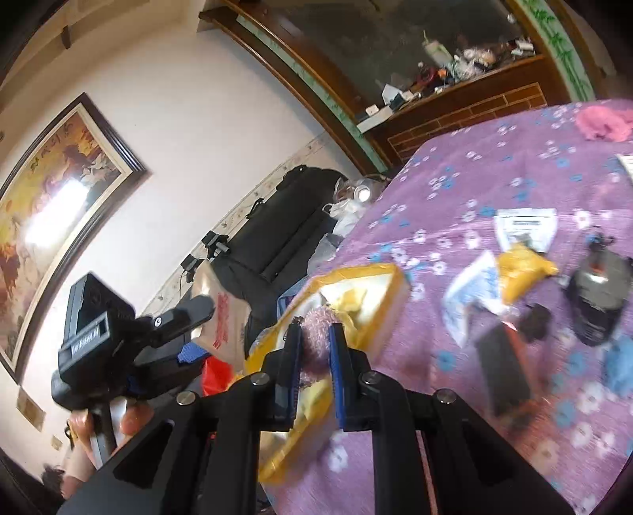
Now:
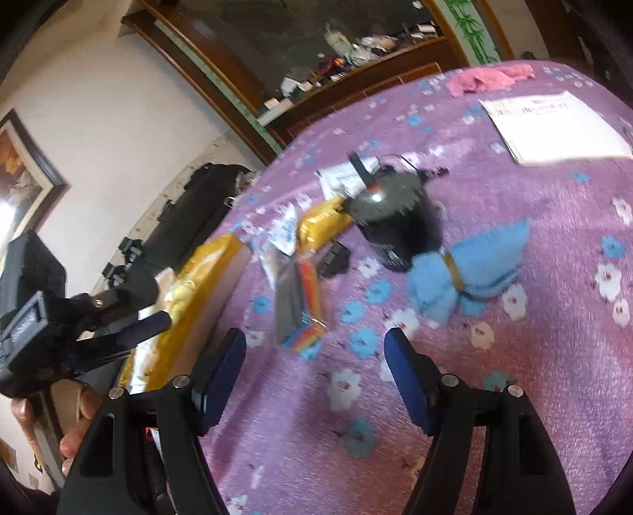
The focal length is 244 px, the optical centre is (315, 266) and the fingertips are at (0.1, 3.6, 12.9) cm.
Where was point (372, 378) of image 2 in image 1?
[569, 447]
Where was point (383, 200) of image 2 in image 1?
[608, 283]
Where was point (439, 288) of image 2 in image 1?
[630, 372]
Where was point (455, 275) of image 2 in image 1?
out of view
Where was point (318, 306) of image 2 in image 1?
[531, 379]
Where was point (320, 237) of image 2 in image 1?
[514, 293]
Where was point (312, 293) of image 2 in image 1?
[522, 363]
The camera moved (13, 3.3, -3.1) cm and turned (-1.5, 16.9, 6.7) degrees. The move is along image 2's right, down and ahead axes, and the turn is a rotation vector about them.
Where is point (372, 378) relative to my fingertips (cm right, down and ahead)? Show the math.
Match in image 1: (569, 447)
Lens distortion: too large to triangulate
Depth by eye ≈ 13.8 cm
Right of the camera ≈ 3.6 cm
Down from the camera ≈ 6.9 cm
From the fingertips = (right, down, depth) − fingertips = (3.6, 6.9, 13.8) − (0.1, 3.6, 12.9) = (3.5, 3.3, 0.9) cm
Would closing now pinch that exact spot? no
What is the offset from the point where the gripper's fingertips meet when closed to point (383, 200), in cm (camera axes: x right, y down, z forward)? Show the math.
Match in image 1: (608, 283)
Lens distortion: too large to triangulate
Depth by eye ≈ 15.7 cm
Right of the camera ≈ 4.7 cm
Down from the camera ≈ -4.5 cm
From the fingertips = (right, down, depth) − fingertips = (4.7, -4.5, 15.7) − (0.1, 3.6, 12.9) = (4.6, -8.1, 2.8) cm
Would closing now pinch that exact spot? no
